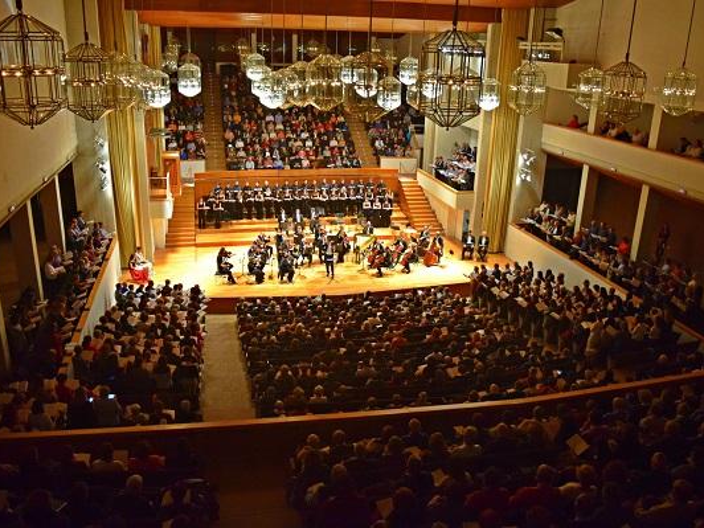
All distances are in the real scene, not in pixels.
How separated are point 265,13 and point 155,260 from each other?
6810 mm

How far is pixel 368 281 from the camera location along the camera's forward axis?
15774 mm

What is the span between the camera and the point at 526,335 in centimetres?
1235

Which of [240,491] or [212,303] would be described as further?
[212,303]

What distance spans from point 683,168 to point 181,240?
12.7 m

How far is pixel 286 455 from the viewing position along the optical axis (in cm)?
602

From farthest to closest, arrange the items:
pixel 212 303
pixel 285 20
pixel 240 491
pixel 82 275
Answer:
1. pixel 285 20
2. pixel 212 303
3. pixel 82 275
4. pixel 240 491

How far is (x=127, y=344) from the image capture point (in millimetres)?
9183

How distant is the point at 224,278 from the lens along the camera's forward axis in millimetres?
15545

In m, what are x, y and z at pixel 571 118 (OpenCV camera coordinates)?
(5.89, -3.92, 17.57)

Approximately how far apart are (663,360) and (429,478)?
4810 millimetres

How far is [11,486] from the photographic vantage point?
490cm

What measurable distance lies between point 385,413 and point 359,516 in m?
1.63

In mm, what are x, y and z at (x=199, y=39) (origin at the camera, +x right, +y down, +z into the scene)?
(-6570, -9664, 27771)

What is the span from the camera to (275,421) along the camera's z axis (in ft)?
19.4

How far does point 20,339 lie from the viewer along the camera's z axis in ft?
29.8

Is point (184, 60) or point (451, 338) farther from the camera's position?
point (184, 60)

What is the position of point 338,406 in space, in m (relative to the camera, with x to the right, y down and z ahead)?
(-0.15, 1.57, 7.12)

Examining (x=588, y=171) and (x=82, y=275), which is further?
(x=588, y=171)

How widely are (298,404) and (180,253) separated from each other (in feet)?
37.7

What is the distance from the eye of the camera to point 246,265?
1661 centimetres

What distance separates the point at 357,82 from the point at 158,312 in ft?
17.8

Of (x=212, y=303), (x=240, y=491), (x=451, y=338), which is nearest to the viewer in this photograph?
(x=240, y=491)
